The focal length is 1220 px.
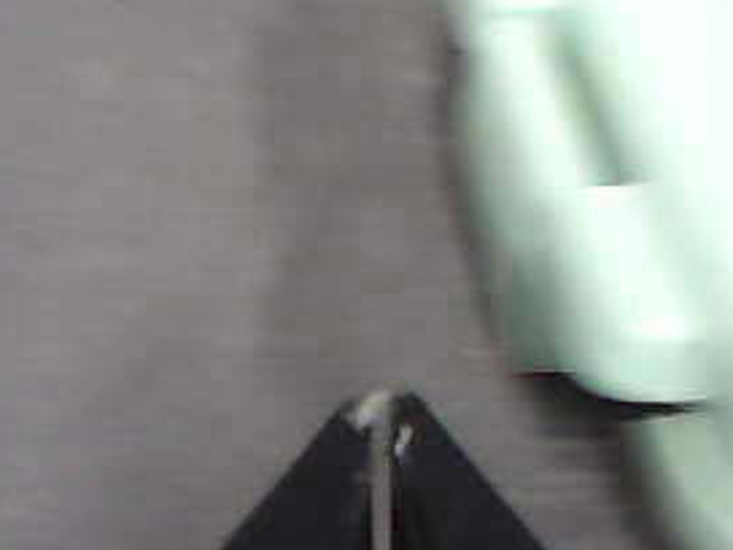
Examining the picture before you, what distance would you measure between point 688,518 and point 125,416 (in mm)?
146

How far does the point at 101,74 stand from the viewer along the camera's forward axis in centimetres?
43.1

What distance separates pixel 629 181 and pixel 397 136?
13.7cm

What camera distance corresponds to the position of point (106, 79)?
16.87 inches

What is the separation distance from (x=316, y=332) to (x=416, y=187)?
7.2 cm

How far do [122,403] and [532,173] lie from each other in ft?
0.41

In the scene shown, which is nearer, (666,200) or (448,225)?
(666,200)

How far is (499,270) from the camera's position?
0.35 metres

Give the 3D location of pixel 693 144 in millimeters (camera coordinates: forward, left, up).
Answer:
(288, -78, 31)

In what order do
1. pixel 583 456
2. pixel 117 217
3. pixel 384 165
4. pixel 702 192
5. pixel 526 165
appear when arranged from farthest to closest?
pixel 384 165, pixel 117 217, pixel 583 456, pixel 526 165, pixel 702 192

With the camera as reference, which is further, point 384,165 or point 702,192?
point 384,165

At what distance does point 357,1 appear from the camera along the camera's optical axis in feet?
1.55

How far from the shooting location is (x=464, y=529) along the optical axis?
0.10 meters

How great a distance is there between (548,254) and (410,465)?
7.55 inches

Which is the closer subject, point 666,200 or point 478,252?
point 666,200

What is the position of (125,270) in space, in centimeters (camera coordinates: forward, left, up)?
(36.6, 7.2, 0.1)

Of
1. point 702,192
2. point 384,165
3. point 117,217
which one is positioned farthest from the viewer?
point 384,165

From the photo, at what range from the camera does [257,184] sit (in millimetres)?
397

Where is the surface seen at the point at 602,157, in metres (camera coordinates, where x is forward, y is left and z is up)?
(0.307, -0.060, 0.030)

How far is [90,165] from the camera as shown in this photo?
1.304 feet

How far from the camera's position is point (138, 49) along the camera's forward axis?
44.3 cm

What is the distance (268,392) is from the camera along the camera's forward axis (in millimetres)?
339

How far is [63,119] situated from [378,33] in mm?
124
